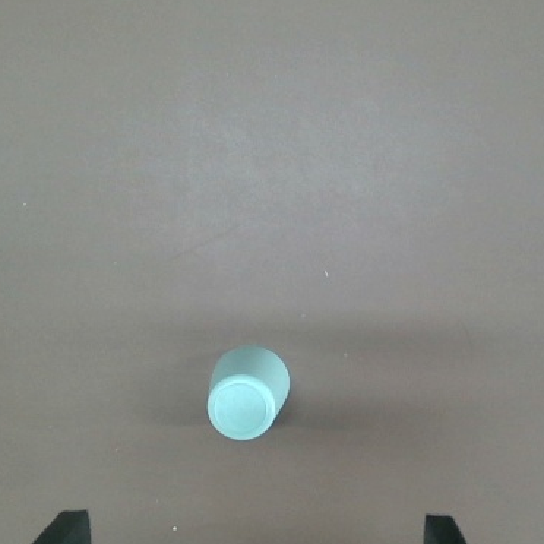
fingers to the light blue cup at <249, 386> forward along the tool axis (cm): 30.0
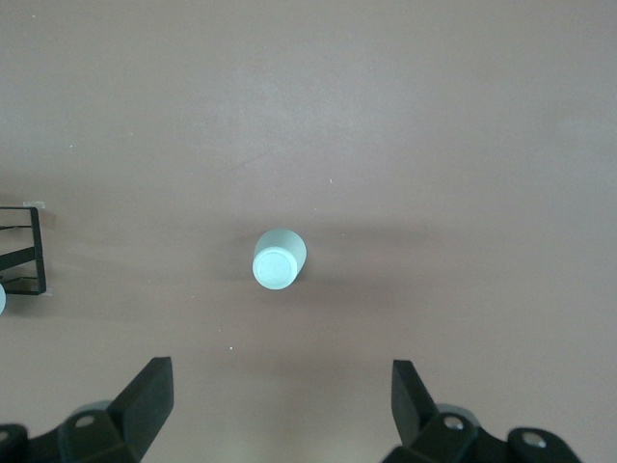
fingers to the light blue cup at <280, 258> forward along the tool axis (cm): 30.2
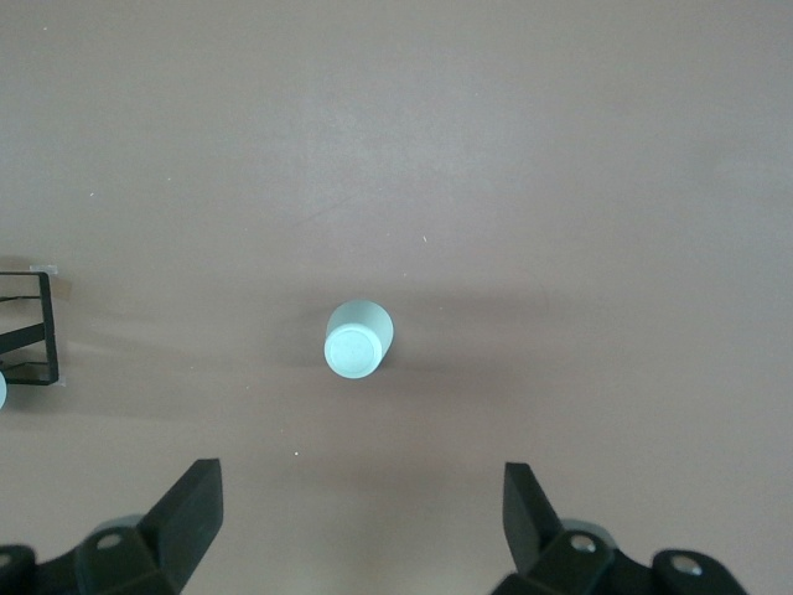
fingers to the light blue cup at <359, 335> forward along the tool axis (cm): 30.1
